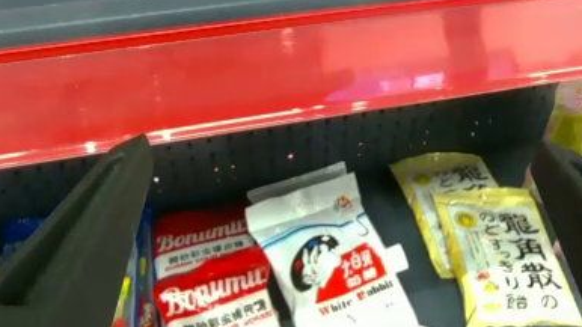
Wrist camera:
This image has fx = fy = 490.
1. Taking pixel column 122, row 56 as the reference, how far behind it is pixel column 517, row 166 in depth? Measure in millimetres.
508
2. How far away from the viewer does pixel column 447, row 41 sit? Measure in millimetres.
195
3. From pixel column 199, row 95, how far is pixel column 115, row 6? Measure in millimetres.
42
